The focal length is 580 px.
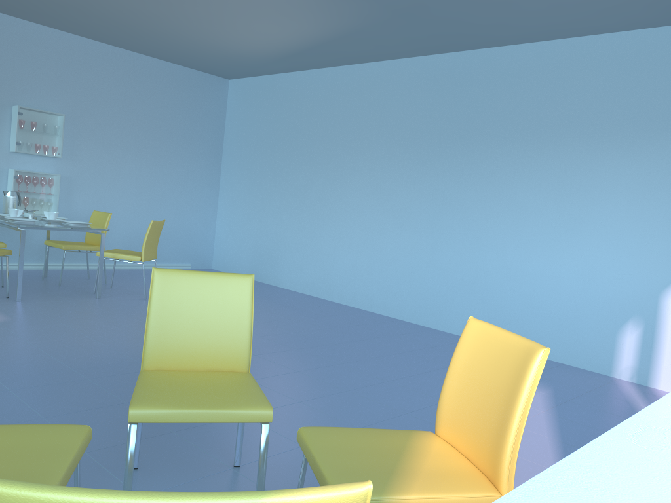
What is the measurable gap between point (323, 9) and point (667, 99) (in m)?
2.60

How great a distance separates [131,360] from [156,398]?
1.77m

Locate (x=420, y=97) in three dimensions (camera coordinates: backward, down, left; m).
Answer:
(-5.48, -1.45, -0.80)

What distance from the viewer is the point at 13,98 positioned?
227 inches

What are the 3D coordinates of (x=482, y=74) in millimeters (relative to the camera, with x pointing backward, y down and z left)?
(-5071, -1541, -1284)

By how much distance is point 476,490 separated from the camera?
4.17 feet

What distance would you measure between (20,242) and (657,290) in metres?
4.61

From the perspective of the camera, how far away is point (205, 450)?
219 centimetres

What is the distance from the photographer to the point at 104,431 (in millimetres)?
2265

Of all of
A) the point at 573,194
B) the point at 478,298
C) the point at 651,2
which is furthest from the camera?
the point at 478,298

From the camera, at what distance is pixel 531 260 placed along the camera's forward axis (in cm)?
452

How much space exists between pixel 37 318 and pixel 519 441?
3.65m

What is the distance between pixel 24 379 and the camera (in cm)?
276

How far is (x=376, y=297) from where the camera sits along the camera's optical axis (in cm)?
566

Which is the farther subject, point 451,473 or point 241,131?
point 241,131

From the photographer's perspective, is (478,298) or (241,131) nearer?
(478,298)

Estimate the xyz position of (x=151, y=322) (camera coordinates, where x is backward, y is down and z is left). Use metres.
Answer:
(-1.90, 0.23, 0.60)

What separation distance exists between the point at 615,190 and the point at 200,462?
3.48 metres

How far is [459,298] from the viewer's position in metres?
4.98

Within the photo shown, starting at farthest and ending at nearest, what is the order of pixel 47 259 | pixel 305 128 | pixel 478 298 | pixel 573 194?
pixel 305 128 > pixel 47 259 > pixel 478 298 > pixel 573 194

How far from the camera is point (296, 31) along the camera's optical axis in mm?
5176

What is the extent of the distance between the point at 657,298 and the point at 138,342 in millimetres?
3418

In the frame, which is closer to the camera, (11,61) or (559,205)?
(559,205)
